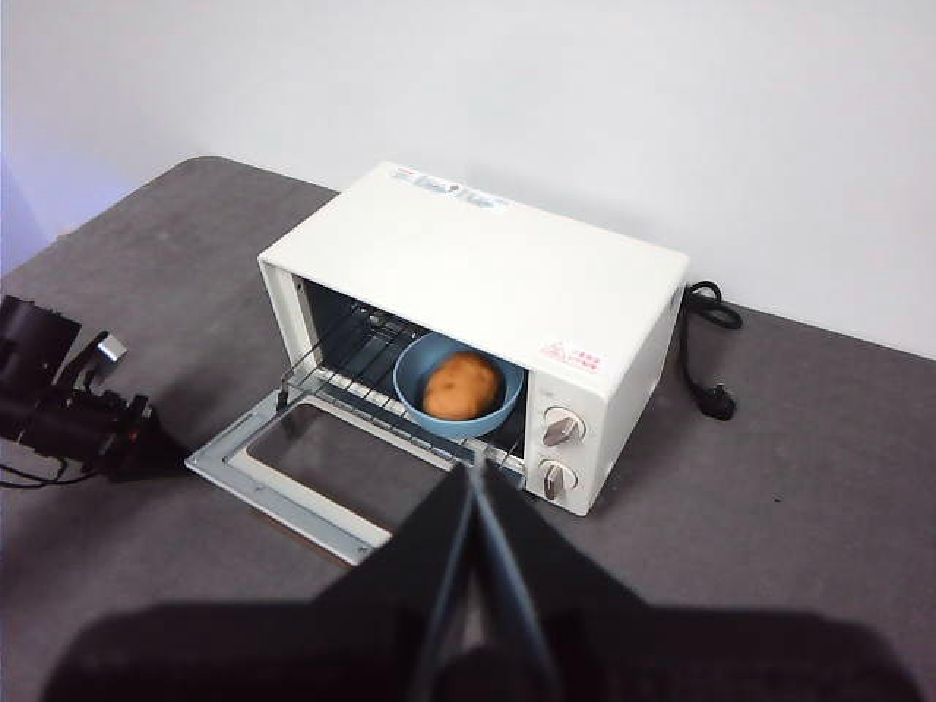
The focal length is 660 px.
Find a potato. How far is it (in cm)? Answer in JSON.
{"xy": [461, 383], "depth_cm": 59.2}
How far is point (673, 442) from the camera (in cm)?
73.3
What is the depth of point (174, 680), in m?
0.053
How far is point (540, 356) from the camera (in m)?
0.535
